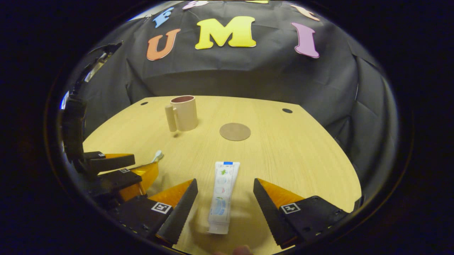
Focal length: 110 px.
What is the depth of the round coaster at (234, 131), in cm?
30.9
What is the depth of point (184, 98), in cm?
31.2
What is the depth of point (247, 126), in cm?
33.9
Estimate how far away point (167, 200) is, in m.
0.079
